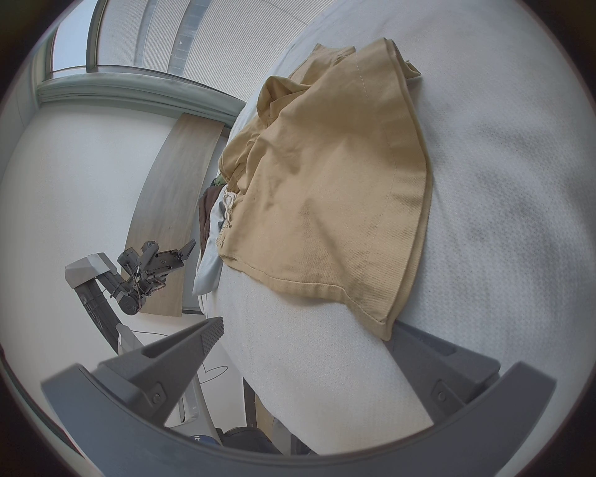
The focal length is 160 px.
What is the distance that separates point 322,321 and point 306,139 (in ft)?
0.555

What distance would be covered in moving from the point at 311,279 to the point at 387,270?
6.4 centimetres

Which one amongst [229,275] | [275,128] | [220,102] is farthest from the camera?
[220,102]

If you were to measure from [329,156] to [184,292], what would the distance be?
1056 mm

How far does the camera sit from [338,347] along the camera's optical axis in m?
0.101

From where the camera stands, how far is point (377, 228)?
91mm

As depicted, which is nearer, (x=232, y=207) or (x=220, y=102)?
(x=232, y=207)

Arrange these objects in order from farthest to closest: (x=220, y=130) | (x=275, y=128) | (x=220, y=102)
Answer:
1. (x=220, y=130)
2. (x=220, y=102)
3. (x=275, y=128)

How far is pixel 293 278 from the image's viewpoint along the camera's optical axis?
5.66 inches

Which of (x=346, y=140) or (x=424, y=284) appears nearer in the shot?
(x=424, y=284)

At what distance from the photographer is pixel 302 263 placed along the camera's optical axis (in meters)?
0.138

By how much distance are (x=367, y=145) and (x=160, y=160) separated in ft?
4.404

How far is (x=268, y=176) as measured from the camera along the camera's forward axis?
0.699ft

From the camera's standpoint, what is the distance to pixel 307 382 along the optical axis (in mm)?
115

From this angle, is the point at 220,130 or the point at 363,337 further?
the point at 220,130

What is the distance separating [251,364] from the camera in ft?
0.671

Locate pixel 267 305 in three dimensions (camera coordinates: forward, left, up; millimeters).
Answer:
(191, 38, -82)

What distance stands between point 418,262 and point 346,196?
0.066 metres

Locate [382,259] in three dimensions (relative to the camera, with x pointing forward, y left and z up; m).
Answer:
(0.083, -0.047, -0.011)

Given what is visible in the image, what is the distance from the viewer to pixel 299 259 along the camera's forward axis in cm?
14.1

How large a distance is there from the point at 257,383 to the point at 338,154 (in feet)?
1.003

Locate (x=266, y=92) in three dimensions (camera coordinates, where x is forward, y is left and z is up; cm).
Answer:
(17.2, 4.3, 20.4)

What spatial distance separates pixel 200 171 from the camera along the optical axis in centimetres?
99.0
